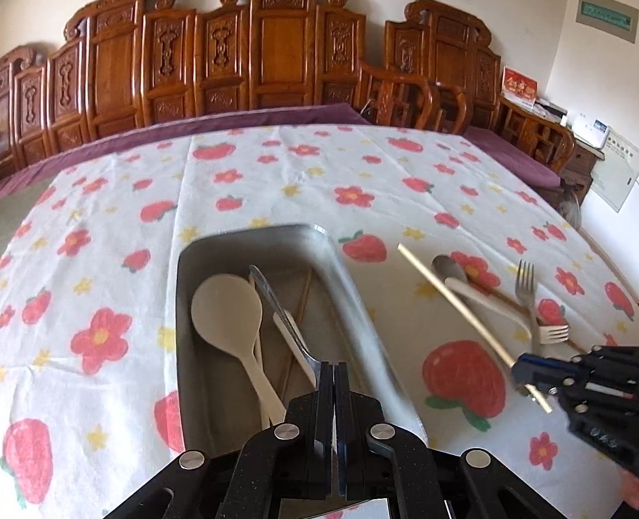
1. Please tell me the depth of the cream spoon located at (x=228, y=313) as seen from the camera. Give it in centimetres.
roughly 22.4cm
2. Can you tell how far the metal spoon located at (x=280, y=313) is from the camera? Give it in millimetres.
roughly 239mm
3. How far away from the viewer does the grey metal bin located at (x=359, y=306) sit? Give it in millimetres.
roughly 194mm
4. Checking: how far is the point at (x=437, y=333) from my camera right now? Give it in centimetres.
roughly 24.6cm
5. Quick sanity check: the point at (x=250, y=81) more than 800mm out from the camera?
yep
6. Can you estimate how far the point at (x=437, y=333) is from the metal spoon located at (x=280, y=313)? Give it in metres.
roughly 0.137m
